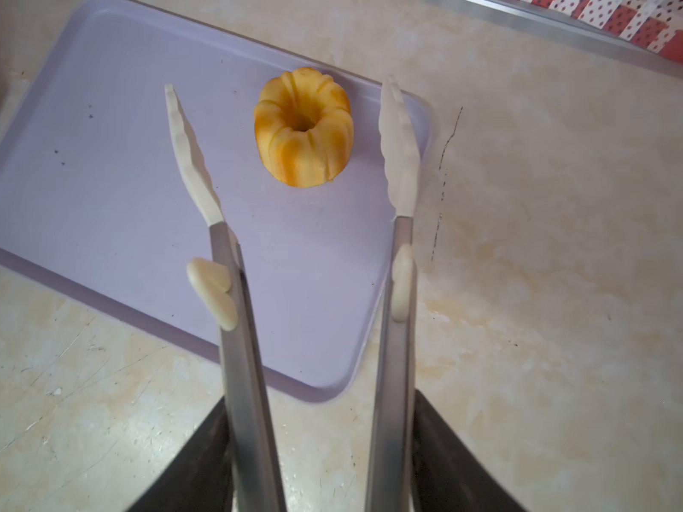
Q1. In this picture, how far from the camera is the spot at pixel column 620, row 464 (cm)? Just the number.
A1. 24.9

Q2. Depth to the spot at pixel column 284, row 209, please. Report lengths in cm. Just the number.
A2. 26.2

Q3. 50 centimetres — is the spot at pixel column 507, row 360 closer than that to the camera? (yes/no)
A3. yes

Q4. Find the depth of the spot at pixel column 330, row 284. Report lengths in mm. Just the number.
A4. 254

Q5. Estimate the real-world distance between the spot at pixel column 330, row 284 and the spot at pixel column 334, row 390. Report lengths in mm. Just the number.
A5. 82

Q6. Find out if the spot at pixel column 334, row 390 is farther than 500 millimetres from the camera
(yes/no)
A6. no

